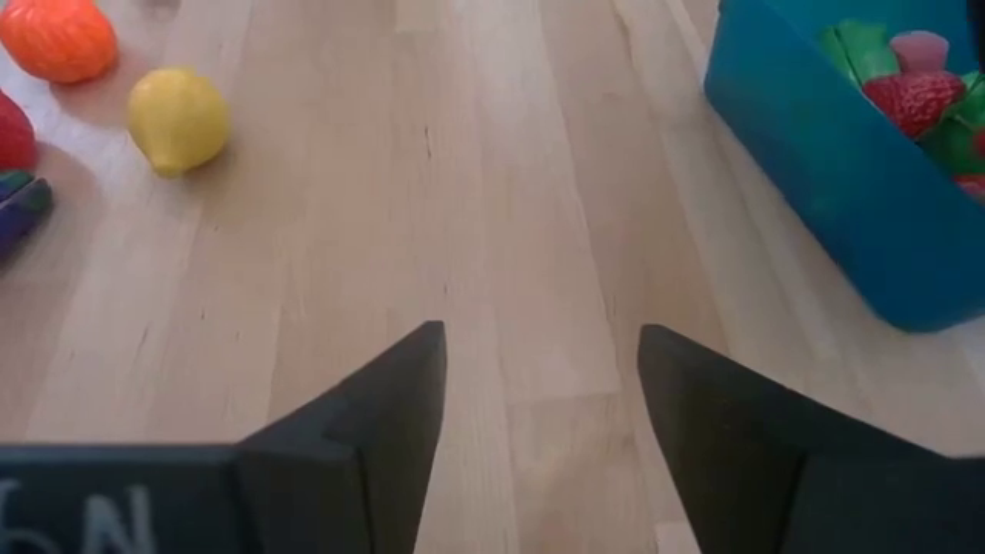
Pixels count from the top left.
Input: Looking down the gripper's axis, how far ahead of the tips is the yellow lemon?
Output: 149 mm
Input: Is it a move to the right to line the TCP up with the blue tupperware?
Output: Yes
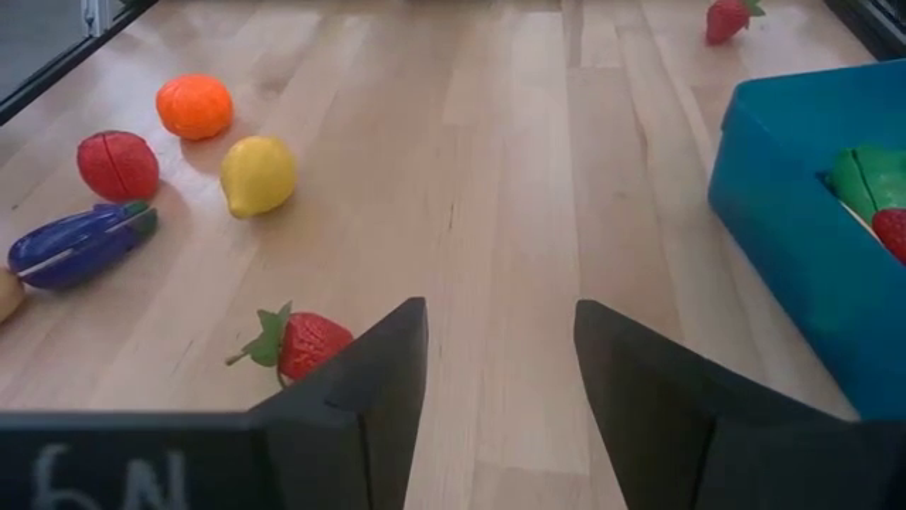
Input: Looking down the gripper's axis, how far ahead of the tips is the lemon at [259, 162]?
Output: 178 mm
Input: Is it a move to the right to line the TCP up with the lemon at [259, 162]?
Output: No
